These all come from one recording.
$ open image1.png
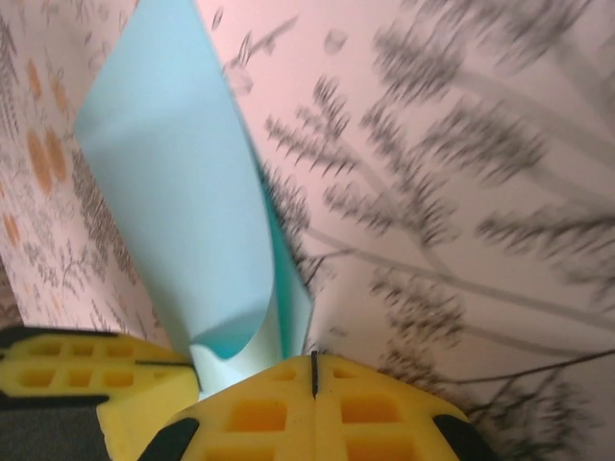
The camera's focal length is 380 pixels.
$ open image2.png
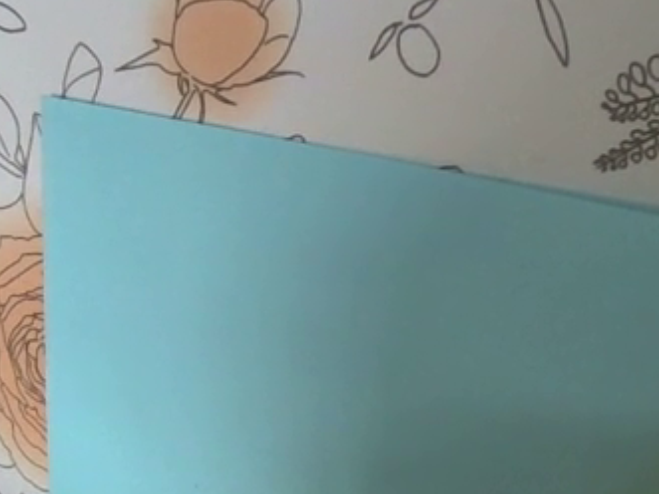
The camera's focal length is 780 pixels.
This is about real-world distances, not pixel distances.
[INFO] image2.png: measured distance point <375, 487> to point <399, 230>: 0.03 m
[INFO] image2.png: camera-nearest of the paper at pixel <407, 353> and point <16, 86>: the paper at pixel <407, 353>
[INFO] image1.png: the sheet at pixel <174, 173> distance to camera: 0.12 m
